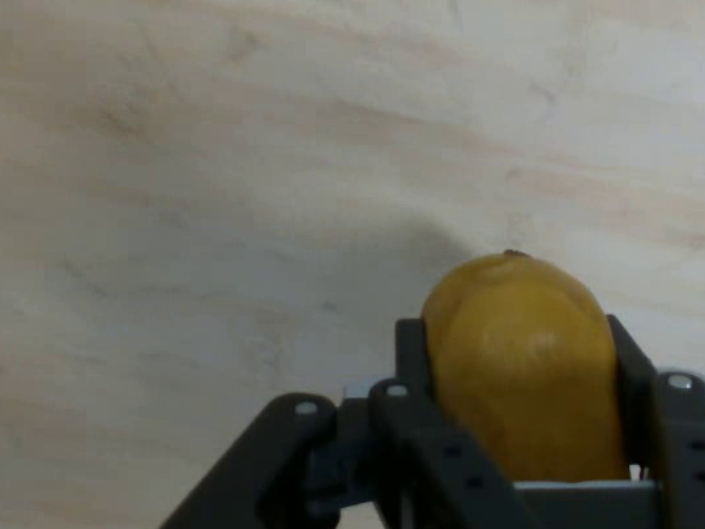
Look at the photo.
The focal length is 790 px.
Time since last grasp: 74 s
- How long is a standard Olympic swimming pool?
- A standard Olympic swimming pool is 50 metres long.
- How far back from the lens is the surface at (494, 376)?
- About 15.9 cm.
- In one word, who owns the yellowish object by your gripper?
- Unknown
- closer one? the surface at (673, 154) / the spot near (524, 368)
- The spot near (524, 368).
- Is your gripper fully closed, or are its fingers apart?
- Apart, around an object
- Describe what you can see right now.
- A rounded yellow-orange object that looks like a fruit sits between my black gripper fingers, above a pale wood-grain surface.
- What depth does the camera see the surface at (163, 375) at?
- About 25.4 cm.
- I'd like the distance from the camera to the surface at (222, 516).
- About 11.1 cm.
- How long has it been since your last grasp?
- It has been 74 seconds since my last grasp.
